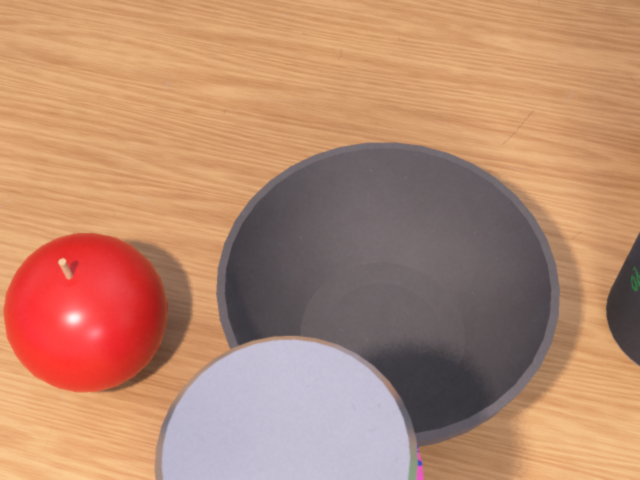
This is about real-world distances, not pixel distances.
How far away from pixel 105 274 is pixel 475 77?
20.7cm

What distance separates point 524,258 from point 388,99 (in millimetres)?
122

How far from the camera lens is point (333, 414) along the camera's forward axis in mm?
225

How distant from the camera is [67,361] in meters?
0.33

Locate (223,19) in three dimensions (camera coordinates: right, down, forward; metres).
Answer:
(-0.048, -0.109, 0.471)

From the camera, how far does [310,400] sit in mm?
227

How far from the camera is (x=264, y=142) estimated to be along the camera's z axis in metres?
0.43

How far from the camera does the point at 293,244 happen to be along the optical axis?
1.239 feet

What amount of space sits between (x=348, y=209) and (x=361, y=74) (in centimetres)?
9.5

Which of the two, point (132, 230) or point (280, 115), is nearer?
point (132, 230)

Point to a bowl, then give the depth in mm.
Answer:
(399, 276), 388 mm

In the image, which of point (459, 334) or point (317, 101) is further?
point (317, 101)

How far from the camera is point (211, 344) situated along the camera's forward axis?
0.38 m

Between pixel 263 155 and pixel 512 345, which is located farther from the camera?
pixel 263 155

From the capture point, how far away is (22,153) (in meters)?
0.43

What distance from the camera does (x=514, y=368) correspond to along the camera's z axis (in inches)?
13.34

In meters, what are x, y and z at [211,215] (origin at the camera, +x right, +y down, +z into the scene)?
(-0.047, -0.011, 0.411)

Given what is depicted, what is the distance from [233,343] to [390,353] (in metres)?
0.07
